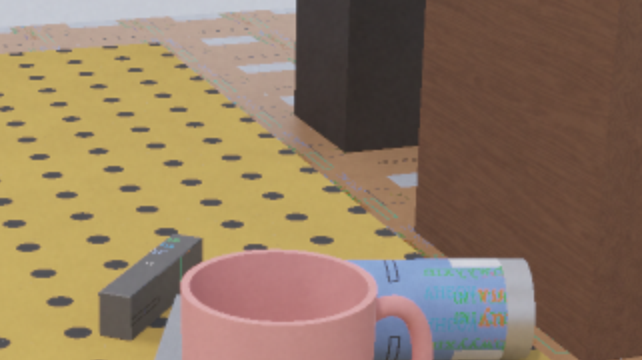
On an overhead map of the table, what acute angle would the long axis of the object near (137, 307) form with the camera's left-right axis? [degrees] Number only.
71

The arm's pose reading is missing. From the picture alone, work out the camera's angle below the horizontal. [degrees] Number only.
19

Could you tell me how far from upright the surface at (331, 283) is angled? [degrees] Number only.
0

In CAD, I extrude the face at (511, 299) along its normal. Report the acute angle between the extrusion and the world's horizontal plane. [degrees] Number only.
35

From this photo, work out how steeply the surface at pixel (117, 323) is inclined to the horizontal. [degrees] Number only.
90

